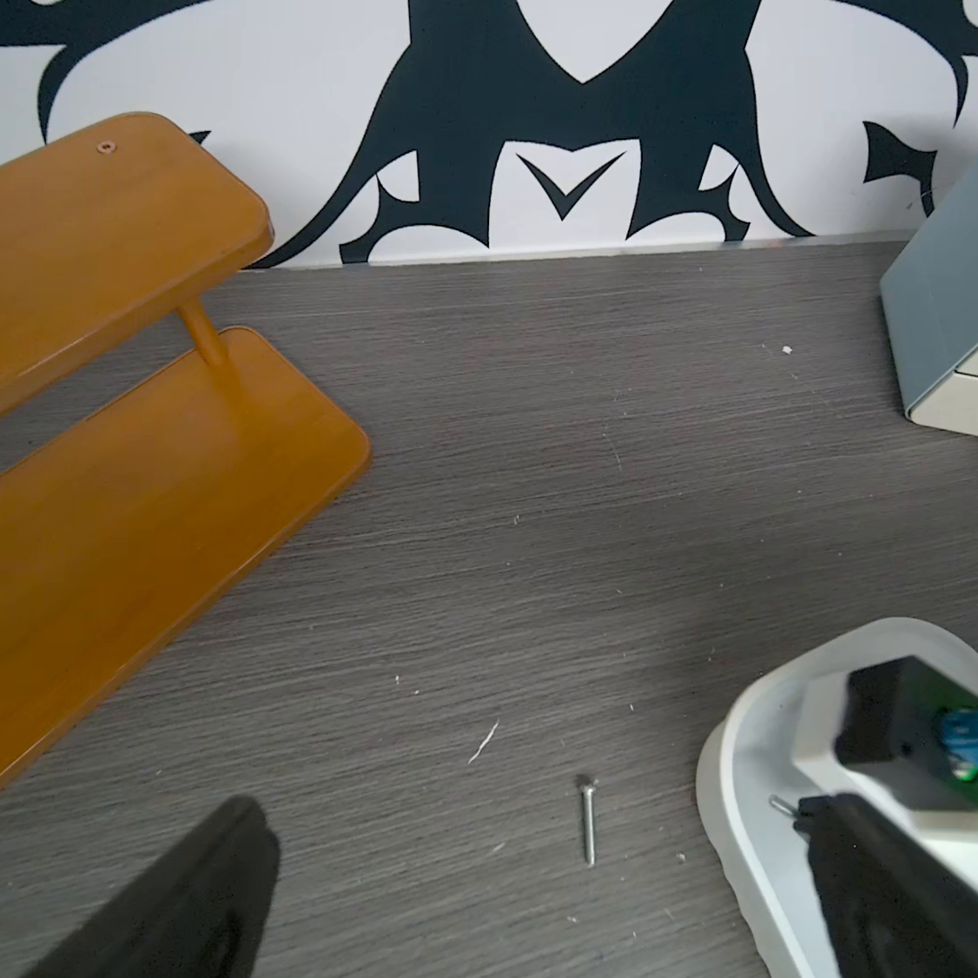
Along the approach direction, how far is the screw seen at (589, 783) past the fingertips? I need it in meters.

0.147

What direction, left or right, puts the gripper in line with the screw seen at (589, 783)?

right

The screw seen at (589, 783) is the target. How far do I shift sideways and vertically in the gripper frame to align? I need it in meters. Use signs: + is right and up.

(0.032, -0.172)

